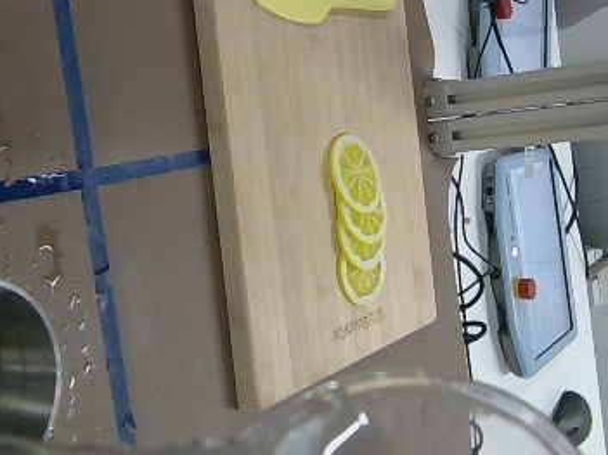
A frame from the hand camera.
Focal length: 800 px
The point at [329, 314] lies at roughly 55.9 centimeters from the camera.
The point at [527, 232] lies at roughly 109.7 centimeters from the camera.
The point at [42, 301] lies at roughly 39.6 centimeters from the camera.
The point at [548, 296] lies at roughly 115.0 centimeters from the camera.
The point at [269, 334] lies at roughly 50.7 centimeters from the camera.
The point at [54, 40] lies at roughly 40.5 centimeters from the camera.
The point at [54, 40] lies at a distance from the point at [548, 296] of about 90.7 centimeters.
